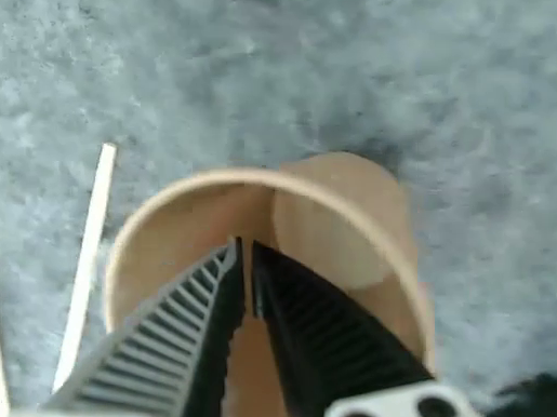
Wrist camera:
depth reading for point (414, 45)	160 mm
3D dist point (94, 212) to point (273, 277)	102 mm
camera-to-point (47, 388) distance	233 mm
more remote of point (71, 123) and point (522, 341)	Point (522, 341)
camera-to-point (94, 212) distance	192 mm
